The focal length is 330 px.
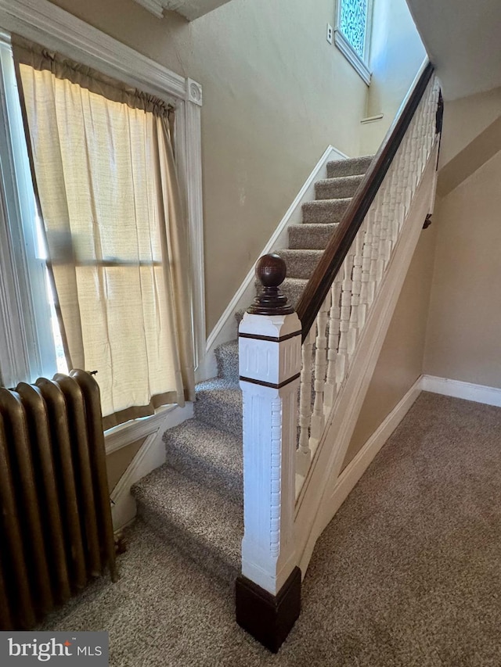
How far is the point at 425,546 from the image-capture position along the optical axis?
1.52m

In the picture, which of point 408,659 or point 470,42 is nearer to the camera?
point 408,659

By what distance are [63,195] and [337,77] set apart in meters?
3.06

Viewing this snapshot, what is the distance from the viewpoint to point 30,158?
1174 millimetres

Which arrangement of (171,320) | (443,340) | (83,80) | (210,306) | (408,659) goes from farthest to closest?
(443,340), (210,306), (171,320), (83,80), (408,659)

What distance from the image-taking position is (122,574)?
4.69 feet

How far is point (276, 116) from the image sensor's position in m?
2.45

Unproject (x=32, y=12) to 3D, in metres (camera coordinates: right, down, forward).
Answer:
(-0.73, -1.08, 1.13)

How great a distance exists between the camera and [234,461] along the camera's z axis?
1606mm

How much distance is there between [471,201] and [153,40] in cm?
265

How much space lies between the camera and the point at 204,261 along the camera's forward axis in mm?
2000

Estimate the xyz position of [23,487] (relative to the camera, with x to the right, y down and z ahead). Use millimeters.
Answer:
(-727, 495, 1075)

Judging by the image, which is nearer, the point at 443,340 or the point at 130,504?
the point at 130,504

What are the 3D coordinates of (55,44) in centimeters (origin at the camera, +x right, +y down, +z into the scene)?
(-71, -105, 122)

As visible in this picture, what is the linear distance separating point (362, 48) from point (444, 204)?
2033 mm

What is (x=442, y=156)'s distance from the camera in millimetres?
2402

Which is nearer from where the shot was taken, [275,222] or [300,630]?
[300,630]

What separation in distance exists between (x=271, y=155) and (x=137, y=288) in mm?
1538

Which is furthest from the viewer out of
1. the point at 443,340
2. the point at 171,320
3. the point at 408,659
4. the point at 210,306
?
the point at 443,340

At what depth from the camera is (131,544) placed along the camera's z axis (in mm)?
1582

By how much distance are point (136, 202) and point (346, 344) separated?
1152mm

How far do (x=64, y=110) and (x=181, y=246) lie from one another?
2.25ft

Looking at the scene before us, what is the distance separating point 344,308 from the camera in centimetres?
147
